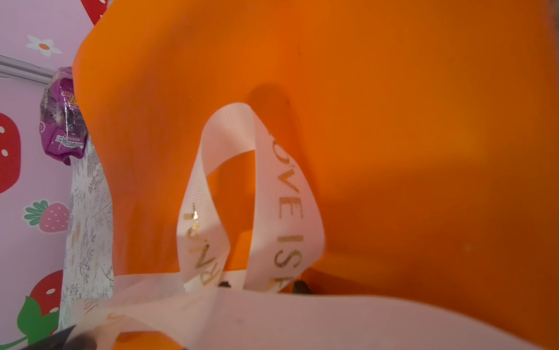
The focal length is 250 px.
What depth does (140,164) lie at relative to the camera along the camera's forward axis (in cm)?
16.0

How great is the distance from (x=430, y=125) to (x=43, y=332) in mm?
776

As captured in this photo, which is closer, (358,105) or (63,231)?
(358,105)

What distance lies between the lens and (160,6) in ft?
0.445

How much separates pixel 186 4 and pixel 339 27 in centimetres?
9.3

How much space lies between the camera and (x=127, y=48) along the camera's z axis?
0.155 m

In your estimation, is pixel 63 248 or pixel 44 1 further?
pixel 63 248

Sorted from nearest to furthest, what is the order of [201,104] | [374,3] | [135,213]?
[374,3] < [201,104] < [135,213]

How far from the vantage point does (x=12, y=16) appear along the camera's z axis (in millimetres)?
427

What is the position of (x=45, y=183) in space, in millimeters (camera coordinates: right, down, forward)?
(-557, 18, 557)

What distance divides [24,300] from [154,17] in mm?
674

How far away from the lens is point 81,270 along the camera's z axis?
405 millimetres

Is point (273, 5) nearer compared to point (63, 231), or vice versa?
point (273, 5)

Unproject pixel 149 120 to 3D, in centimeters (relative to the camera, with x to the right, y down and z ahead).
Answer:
(-8.4, -3.3, 15.1)

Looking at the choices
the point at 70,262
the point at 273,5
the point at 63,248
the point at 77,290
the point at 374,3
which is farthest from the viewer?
the point at 63,248

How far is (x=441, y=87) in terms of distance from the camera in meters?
0.063

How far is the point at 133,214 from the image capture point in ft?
0.553

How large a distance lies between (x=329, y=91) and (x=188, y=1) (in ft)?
0.323

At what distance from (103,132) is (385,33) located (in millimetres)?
200

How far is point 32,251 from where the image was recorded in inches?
20.64

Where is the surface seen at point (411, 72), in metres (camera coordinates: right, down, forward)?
(0.035, -0.026, 0.067)

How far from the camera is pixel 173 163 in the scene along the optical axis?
142mm
